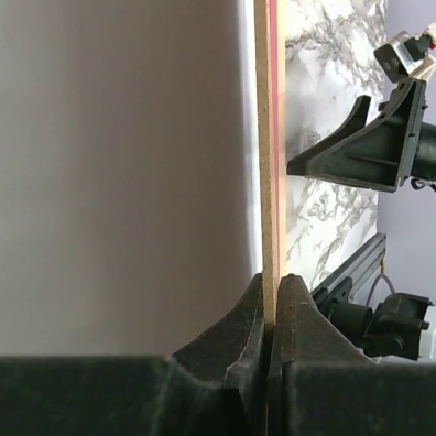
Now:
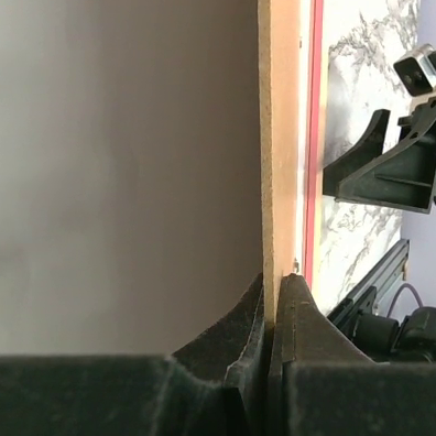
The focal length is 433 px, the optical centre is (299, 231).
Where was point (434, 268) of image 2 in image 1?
[410, 261]
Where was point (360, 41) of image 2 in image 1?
[324, 36]
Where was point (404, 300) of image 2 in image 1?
[379, 290]
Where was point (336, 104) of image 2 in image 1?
[301, 95]
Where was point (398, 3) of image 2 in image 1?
[363, 3]
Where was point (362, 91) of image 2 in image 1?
[329, 85]
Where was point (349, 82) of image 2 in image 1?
[314, 75]
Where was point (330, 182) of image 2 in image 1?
[297, 164]
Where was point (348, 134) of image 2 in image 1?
[315, 125]
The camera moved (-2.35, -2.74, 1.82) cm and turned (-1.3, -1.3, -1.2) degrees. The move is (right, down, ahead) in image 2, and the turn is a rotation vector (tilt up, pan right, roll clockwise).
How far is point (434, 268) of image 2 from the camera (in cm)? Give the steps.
Match in image 1: (410, 261)
Lens distortion: small
Corrected for the turn = (410, 261) rotated by (1.3, 1.3, 1.2) degrees = (420, 254)
Shift in x = 420 - 434 = -14 px
Pixels from centre = 420 - 299 = 121 px
Depth = (focal length * move right - pixels from centre * move ahead) / shift = (433 * (-2.35) - 121 * 1.82) / (-14) = (-1017.55 - 220.22) / (-14) = -1237.77 / (-14) = 88.4 cm
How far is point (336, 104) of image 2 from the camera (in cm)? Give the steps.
Match in image 1: (301, 95)
Lens distortion: small
Corrected for the turn = (301, 95) rotated by (1.3, 1.3, 1.2) degrees = (314, 84)
Shift in x = 314 - 336 = -22 px
Pixels from centre = 314 - 299 = 15 px
Depth = (focal length * move right - pixels from centre * move ahead) / shift = (433 * (-2.35) - 15 * 1.82) / (-22) = (-1017.55 - 27.3) / (-22) = -1044.85 / (-22) = 47.5 cm
